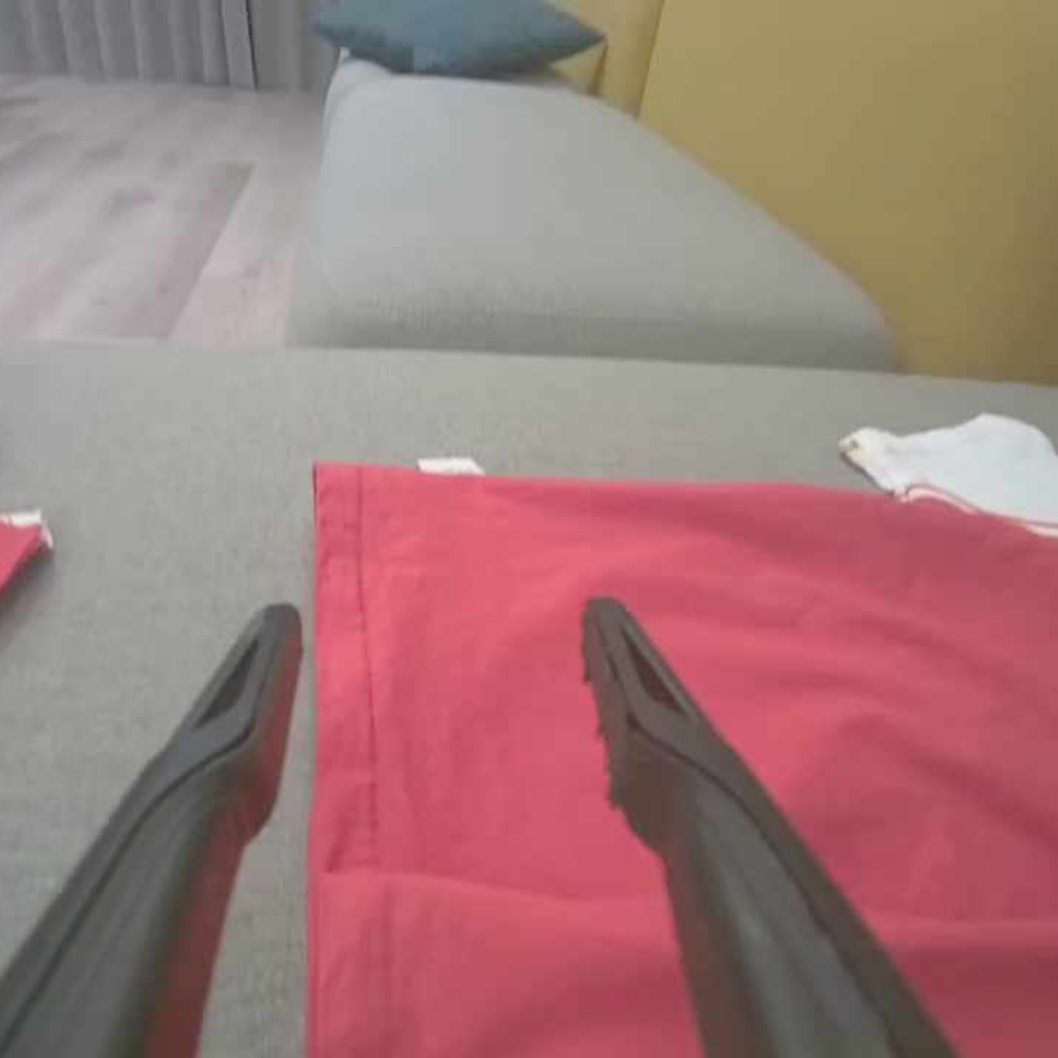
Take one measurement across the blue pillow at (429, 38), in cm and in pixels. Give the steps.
Real size ≈ 60.5 cm
Endpoints: (326, 38), (603, 38)
Size in pixels = 603 - 326 = 277 px
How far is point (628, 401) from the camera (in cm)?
39.8
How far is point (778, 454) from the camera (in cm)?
35.5
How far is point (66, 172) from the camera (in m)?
1.96
